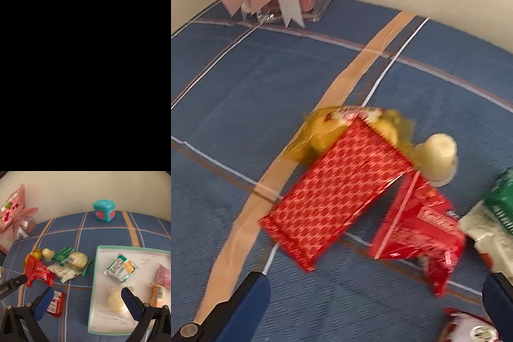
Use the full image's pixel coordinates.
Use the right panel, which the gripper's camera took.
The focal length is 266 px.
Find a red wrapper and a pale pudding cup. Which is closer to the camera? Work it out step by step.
Red wrapper: pixel (420, 236), depth ≈ 17.4 cm
Pale pudding cup: pixel (438, 157), depth ≈ 21.7 cm
Comparison: 17.4 < 21.7
Answer: red wrapper
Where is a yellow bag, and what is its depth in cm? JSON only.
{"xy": [322, 128], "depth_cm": 20.8}
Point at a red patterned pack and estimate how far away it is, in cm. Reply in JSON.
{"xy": [334, 198], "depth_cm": 19.9}
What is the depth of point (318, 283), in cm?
19.8
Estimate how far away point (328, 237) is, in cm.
19.7
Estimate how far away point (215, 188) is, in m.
0.218
